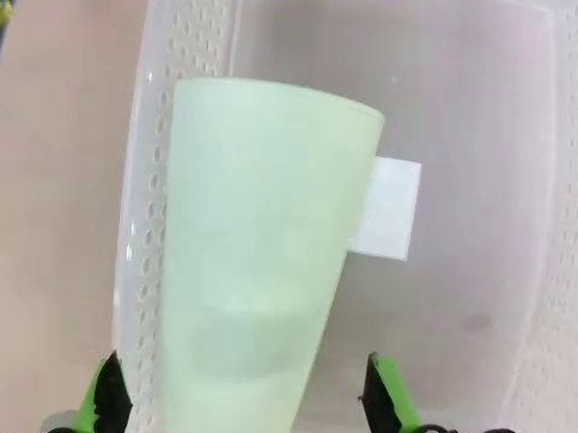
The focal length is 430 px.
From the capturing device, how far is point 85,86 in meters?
0.254

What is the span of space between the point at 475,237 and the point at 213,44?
6.77 inches

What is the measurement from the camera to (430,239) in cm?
22.0

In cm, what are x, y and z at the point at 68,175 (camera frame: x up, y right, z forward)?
(2.8, -14.2, 25.5)

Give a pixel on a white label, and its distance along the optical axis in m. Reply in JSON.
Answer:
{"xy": [391, 209], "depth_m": 0.223}

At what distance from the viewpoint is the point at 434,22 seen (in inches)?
8.62

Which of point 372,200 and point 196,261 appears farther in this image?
point 372,200

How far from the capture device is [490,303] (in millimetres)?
215

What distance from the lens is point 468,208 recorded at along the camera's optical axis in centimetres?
21.7

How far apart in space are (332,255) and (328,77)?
120 mm

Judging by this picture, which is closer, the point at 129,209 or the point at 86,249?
the point at 129,209

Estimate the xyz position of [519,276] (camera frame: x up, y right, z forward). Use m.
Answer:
(-0.031, 0.126, 0.212)

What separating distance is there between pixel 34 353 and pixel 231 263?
0.216m

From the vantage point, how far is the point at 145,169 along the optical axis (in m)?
0.170

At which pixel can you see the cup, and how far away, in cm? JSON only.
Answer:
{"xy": [257, 267], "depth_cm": 14.0}

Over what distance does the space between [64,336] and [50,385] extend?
0.043 m

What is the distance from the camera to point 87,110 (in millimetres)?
253

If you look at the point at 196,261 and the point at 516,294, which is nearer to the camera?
the point at 196,261

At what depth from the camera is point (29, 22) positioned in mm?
264
